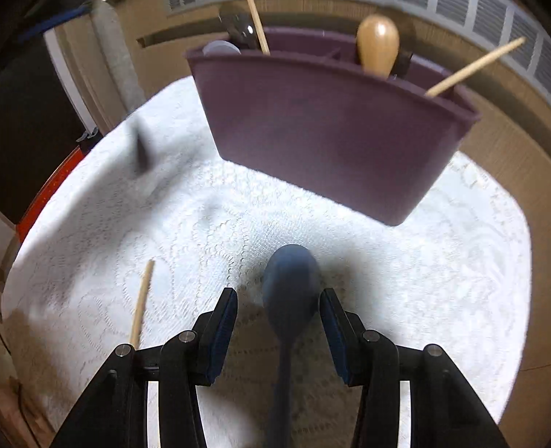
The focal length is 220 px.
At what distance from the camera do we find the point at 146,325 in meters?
0.125

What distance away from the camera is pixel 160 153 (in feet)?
0.711

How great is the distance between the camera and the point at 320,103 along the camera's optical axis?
3.80 inches

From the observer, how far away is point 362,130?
0.317 feet

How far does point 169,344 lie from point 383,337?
0.082 metres

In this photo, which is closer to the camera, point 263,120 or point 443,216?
point 263,120

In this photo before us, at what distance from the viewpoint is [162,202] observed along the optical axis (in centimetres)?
17.9

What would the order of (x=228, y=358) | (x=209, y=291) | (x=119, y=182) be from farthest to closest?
(x=119, y=182)
(x=209, y=291)
(x=228, y=358)

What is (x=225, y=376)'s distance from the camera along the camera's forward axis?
108 mm

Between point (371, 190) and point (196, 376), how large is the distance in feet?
0.430

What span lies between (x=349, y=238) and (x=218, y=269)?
93mm

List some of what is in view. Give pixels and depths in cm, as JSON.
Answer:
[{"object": "blue spoon", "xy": [290, 279], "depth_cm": 12.9}]

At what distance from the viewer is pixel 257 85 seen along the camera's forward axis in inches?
4.14

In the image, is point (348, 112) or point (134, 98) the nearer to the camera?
point (348, 112)

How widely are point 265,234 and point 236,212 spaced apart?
0.030m

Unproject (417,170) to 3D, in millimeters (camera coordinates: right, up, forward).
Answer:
(72, 28, 95)

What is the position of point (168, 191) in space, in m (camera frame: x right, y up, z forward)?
(-0.097, 0.031, 0.185)

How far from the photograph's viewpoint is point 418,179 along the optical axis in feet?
0.324
